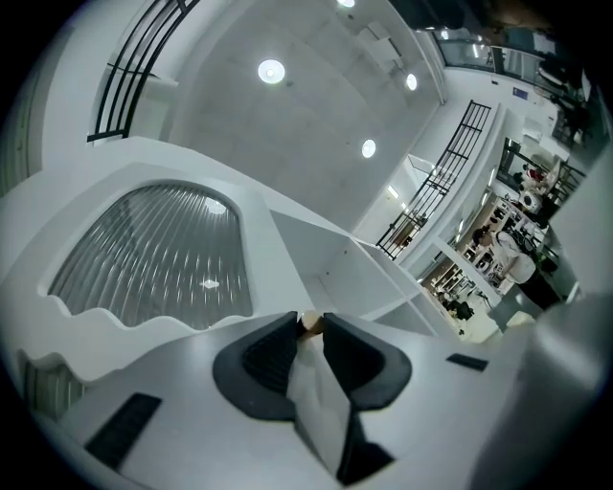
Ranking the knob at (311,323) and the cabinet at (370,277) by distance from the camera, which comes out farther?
cabinet

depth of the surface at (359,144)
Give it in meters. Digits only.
4.176

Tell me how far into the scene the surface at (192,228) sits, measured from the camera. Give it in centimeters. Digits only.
14.6

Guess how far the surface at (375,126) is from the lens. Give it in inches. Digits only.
149.8

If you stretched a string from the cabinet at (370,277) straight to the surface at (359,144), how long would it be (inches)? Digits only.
209.0

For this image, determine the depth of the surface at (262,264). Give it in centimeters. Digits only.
14.9

